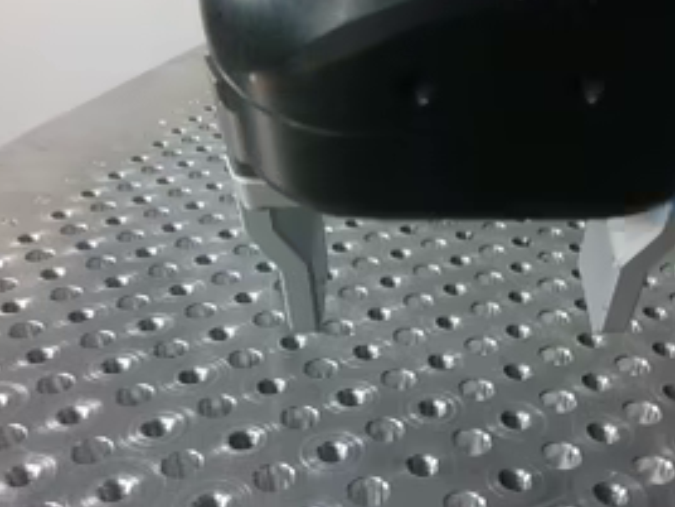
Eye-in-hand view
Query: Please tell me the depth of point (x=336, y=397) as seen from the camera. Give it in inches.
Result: Approximately 7.3 inches.
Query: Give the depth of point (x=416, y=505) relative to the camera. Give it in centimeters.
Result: Around 15.4 centimeters.
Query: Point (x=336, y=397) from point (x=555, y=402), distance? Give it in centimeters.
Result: That's roughly 5.5 centimeters.
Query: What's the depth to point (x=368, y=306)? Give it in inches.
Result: Point (x=368, y=306) sits about 8.8 inches away.
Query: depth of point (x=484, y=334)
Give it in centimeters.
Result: About 21.1 centimeters.
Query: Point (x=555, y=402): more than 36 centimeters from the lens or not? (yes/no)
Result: no
